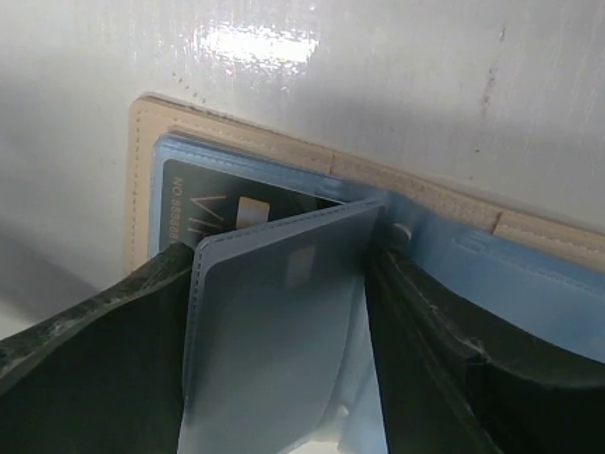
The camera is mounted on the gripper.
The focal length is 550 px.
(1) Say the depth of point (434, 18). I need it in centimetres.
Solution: Roughly 12cm.
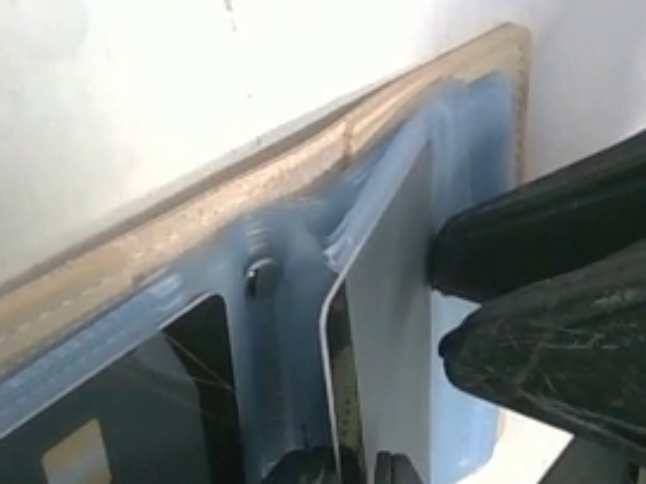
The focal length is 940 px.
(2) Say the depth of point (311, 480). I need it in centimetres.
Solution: Roughly 12cm.
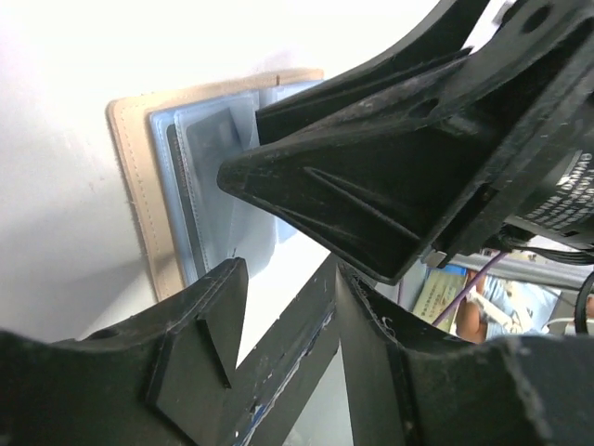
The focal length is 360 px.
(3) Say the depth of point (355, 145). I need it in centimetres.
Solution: Roughly 12cm.
